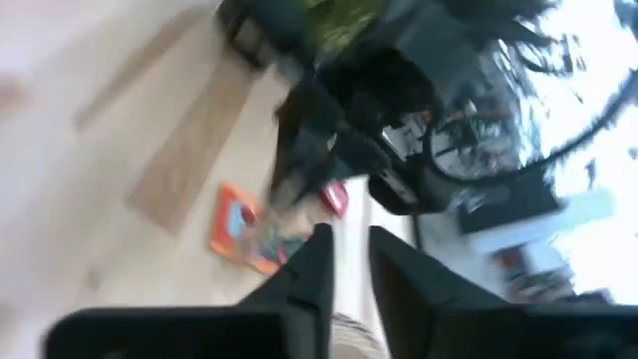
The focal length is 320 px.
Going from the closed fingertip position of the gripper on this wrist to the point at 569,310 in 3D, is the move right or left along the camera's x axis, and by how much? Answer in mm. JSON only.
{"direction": "right", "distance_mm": 17}

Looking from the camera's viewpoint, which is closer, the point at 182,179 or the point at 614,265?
the point at 182,179

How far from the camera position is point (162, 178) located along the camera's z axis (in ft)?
0.80

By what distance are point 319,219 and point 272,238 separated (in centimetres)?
10.2

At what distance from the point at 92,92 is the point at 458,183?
0.26 m

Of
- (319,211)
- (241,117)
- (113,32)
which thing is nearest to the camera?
(113,32)

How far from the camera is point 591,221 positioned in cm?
316.8

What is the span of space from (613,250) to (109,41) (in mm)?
4083

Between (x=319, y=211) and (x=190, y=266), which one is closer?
(x=190, y=266)

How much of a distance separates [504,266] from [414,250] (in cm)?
468.4

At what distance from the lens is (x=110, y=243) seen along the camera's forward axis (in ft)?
0.64

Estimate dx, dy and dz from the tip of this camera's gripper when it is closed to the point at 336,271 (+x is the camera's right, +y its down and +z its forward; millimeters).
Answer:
(9, 92, 289)

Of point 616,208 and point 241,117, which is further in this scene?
point 616,208

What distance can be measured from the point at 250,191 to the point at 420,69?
0.671 feet

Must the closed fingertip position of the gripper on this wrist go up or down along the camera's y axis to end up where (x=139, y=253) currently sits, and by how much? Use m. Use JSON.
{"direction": "down", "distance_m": 0.028}

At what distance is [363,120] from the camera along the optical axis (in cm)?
20.5

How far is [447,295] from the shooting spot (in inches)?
2.41

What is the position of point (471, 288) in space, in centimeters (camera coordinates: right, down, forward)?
(3.0, 2.1, 6.4)

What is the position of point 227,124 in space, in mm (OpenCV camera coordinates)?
(-94, -58, 330)

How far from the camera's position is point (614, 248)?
3.01m

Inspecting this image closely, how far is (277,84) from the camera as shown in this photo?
0.45m

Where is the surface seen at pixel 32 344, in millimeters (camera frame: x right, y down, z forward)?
(-135, 77, 151)

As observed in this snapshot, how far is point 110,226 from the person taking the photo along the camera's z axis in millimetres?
199

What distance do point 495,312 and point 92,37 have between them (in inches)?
11.85

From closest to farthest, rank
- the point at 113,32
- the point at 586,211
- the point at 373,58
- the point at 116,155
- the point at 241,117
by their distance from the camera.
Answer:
the point at 373,58 → the point at 116,155 → the point at 113,32 → the point at 241,117 → the point at 586,211

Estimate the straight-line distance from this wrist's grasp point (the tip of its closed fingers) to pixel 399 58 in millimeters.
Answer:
113

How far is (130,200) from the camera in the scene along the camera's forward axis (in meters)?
0.22
